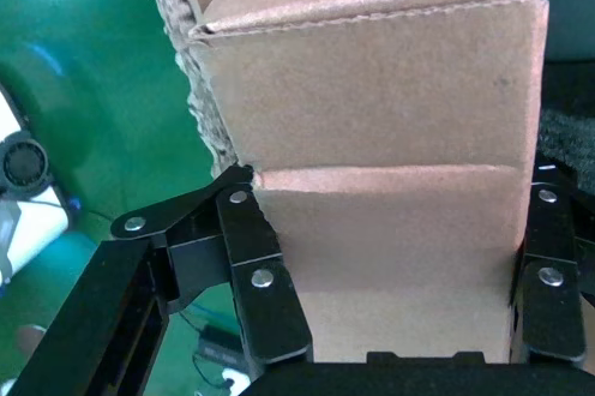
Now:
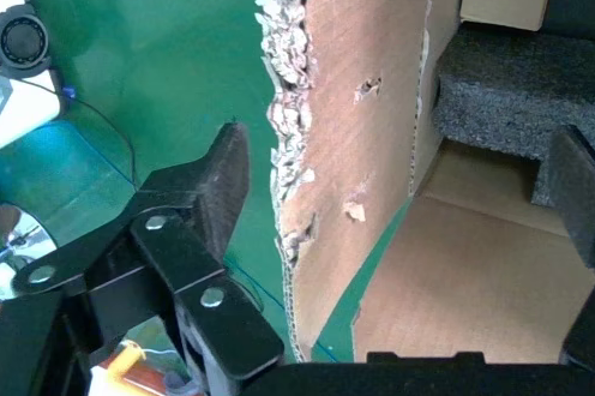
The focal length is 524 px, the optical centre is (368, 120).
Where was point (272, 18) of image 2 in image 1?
[200, 110]
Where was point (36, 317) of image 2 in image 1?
on the gripper
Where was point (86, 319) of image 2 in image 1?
on the gripper
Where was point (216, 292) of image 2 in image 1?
on the gripper
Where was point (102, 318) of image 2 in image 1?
on the gripper
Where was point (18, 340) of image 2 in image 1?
on the gripper
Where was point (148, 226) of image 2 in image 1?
on the gripper
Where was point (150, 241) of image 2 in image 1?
on the gripper
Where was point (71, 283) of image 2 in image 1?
on the gripper
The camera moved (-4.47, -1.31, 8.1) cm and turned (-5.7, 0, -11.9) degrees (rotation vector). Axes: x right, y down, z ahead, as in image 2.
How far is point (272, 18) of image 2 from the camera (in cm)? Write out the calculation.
Same point in image 1: (200, 110)
Lens distortion: small
Without the rotation = (200, 110) rotated by (5.7, 0, 11.9) degrees = (209, 23)
Parallax in x = 209 - 272 = -63 px
Pixels from centre = 209 - 368 = -159 px
Depth = (focal length * move right - pixels from centre * move ahead) / parallax = (524 * (-4.47) - (-159) * 8.1) / (-63) = (-2342.28 - (-1287.9)) / (-63) = -1054.38 / (-63) = 16.7 cm
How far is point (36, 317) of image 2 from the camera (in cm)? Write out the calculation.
Same point in image 1: it moves with the camera, so can't triangulate
Depth by eye: about 8.7 cm
